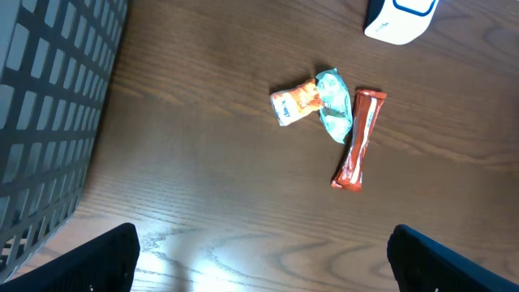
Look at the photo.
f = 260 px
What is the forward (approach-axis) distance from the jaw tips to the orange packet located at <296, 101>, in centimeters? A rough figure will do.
about 32cm
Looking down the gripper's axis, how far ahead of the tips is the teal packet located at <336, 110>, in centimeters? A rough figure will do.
about 32cm
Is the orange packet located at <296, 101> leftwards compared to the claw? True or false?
false
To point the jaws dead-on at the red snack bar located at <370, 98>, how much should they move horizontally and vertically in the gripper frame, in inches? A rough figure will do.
right: 7in, down: 2in
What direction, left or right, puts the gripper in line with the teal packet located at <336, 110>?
right
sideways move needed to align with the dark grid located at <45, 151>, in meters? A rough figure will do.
left: 0.18m
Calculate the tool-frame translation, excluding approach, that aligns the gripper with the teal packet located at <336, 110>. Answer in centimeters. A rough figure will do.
right: 12cm, down: 6cm
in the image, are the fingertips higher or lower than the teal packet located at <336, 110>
lower
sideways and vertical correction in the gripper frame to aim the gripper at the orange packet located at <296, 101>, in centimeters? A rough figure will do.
right: 5cm, down: 4cm
